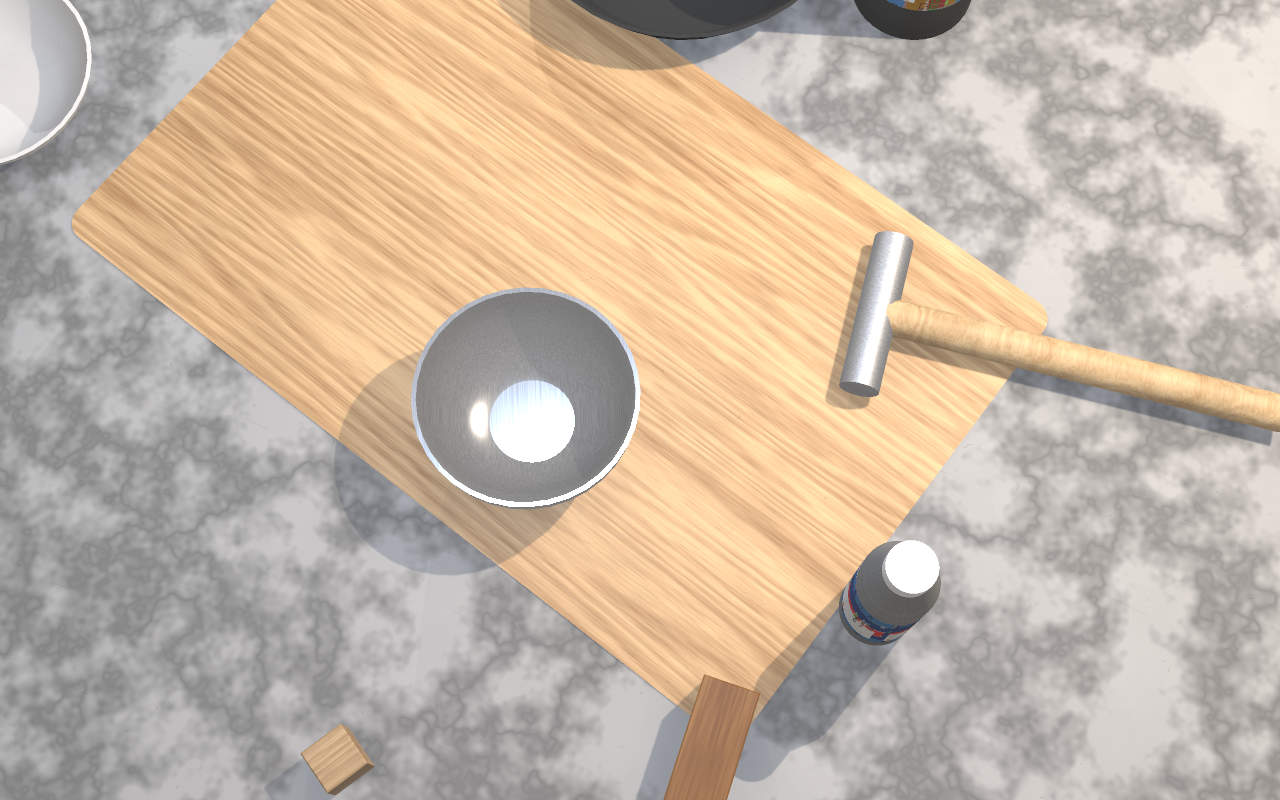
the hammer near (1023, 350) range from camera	104.2 cm
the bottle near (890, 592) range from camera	89.6 cm
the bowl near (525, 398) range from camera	105.5 cm
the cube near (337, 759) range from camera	96.3 cm
